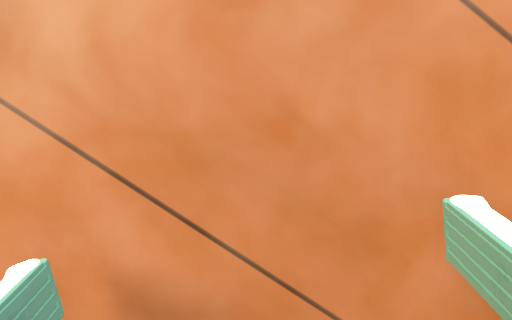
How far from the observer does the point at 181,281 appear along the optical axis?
0.208m

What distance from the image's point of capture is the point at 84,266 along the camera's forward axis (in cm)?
20.6

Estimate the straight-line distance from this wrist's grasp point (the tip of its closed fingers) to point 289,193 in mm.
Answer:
40

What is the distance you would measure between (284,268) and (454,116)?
0.098m

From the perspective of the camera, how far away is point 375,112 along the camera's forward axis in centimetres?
18.8

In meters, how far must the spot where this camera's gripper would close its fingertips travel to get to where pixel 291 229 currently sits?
0.038

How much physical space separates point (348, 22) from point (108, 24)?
0.094 m

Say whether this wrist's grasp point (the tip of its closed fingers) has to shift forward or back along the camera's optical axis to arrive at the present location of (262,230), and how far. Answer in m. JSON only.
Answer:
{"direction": "forward", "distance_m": 0.033}

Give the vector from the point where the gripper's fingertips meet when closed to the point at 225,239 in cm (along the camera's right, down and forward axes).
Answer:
(-1.0, -0.1, 3.4)

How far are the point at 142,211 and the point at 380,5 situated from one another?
13.0 centimetres

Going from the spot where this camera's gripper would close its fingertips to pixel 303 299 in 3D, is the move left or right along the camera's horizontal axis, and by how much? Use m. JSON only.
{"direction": "right", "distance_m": 0.025}

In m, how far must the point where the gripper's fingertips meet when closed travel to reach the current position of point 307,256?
0.046

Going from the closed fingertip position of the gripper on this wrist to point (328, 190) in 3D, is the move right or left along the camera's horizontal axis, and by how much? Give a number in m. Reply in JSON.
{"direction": "right", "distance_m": 0.035}

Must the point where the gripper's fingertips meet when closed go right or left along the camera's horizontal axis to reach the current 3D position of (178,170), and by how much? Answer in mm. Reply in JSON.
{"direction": "left", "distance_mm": 30}

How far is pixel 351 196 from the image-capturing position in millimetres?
197

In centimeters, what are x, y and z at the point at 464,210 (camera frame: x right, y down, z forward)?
(6.8, 1.7, 14.9)

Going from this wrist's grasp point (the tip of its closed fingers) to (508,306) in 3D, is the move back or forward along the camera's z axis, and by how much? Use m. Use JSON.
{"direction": "back", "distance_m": 0.043}

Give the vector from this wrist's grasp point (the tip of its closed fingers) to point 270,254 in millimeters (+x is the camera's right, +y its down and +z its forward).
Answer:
(10, 6, 36)

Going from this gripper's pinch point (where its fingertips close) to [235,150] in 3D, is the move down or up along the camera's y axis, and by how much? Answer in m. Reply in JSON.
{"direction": "up", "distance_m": 0.040}

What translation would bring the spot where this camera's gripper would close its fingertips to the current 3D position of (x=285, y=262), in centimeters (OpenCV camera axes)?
(1.7, 1.0, 3.7)
